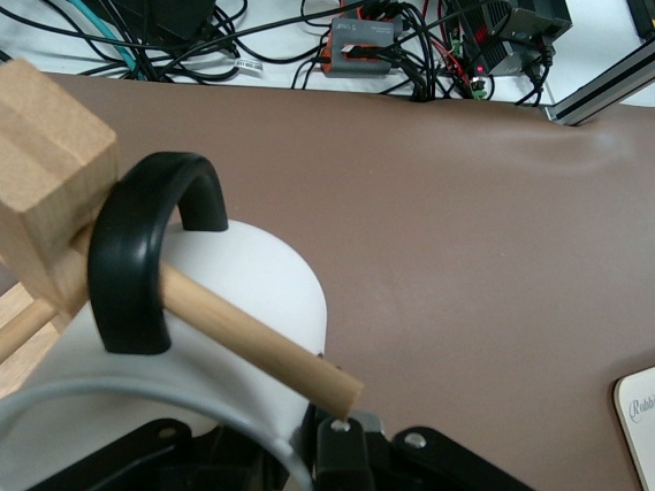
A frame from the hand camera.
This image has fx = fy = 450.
[request] Depth to the peg at [256, 344], please.
[reply] 10.1cm
[request] Now determine: the spot at [215, 462] or the spot at [382, 357], which is farther from the camera?
[reply] the spot at [382, 357]
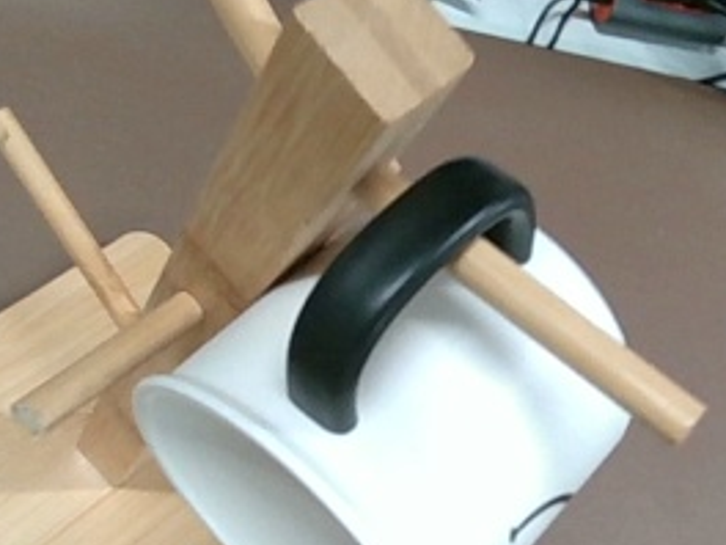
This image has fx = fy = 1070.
[request] Depth to the bamboo rack at [111, 364], please.
[reply] 26.3cm
[request] Now determine: the smiley mug at [402, 452] or the spot at [633, 430], which is farther from the camera?
[reply] the spot at [633, 430]
